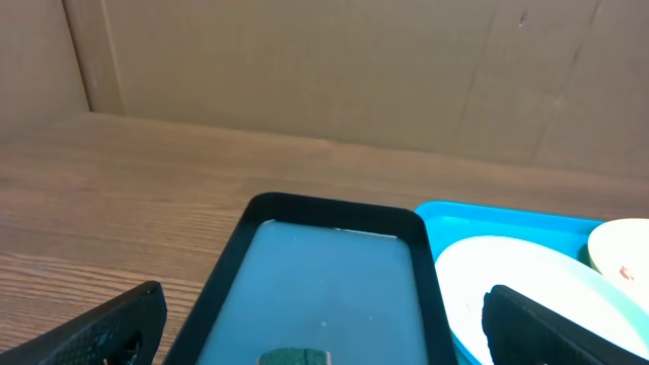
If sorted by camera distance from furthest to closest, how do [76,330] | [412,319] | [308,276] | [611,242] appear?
[611,242] > [308,276] > [412,319] > [76,330]

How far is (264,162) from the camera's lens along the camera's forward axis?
0.516 m

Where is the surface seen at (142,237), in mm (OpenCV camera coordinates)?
(-195, 58, 348)

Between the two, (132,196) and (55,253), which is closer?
(55,253)

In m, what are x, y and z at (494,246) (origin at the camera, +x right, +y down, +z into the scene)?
(0.179, 0.068, 0.348)

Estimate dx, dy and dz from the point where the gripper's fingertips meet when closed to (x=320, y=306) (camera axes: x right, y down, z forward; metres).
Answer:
(-0.004, 0.073, 0.189)

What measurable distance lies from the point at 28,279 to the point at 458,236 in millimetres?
435

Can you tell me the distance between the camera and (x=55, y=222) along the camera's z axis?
0.357 m

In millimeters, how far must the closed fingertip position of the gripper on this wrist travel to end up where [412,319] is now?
217

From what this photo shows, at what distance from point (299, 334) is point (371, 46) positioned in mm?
444

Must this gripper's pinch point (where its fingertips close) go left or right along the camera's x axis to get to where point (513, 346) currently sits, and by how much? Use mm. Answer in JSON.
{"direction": "right", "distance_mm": 48}

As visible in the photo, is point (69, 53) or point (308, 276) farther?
point (69, 53)

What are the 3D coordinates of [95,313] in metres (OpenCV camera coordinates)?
(-0.050, 0.028, 0.070)

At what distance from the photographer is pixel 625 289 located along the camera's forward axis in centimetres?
30.1

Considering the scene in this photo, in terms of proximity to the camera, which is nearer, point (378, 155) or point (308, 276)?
point (308, 276)

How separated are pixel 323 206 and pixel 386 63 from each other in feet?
0.986

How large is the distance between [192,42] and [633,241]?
0.687 m

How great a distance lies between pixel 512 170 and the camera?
1.842 ft

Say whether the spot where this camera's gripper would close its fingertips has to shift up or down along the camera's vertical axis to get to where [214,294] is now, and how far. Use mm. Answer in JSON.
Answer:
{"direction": "down", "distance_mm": 56}

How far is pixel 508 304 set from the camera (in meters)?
0.084

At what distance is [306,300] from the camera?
0.290 m

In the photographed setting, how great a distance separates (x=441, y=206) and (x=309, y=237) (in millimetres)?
179

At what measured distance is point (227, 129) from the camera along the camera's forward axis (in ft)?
2.020

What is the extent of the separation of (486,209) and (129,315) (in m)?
0.427

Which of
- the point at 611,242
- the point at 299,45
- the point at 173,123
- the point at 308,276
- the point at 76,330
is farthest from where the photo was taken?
the point at 173,123

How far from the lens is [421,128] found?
587 mm

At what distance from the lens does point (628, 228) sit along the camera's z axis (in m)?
0.380
